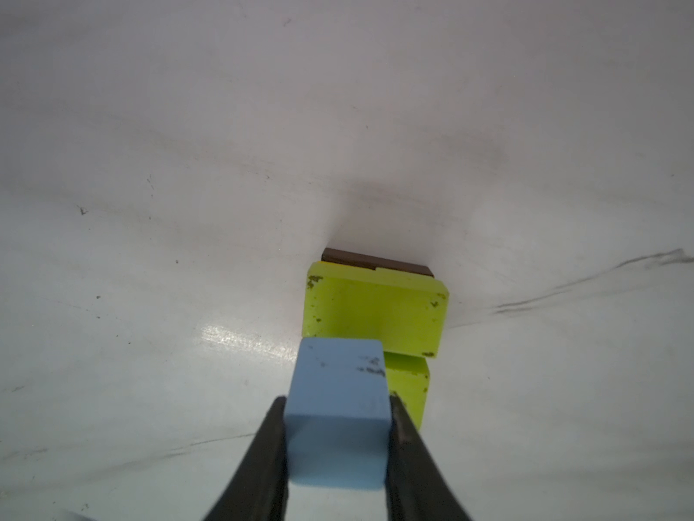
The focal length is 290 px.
### depth of the spot at pixel (537, 431)
(Unit: cm) Leave out the unit.
19.1

### Of the two, the spot at pixel (298, 274) and the spot at pixel (95, 407), which is closest to the camera?
spot at pixel (298, 274)

### Please determine whether the spot at pixel (212, 191) is closer to the camera than the spot at pixel (305, 43). (Y/N)
N

### How far away from the viewer does the spot at pixel (183, 55) sit, in cm? Leave out the unit.
14.3

### Guess how far the spot at pixel (255, 318) is from the lens. (Unit: cm) Leave out the unit.
18.1

### Any idea how far the spot at pixel (305, 43) is from the spot at pixel (537, 431), in cm? Leave out the unit.
24.8

